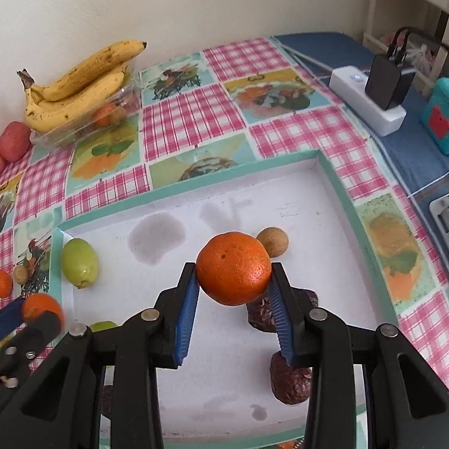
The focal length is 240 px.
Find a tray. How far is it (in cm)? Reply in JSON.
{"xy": [217, 399], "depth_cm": 15.0}
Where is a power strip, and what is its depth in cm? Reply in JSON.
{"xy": [349, 81], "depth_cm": 26.2}
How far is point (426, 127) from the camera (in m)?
0.245
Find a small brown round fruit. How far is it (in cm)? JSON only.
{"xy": [274, 238], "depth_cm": 18.5}
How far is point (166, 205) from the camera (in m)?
0.230
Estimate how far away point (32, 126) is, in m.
0.246
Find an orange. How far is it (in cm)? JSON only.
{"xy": [232, 264], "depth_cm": 10.0}
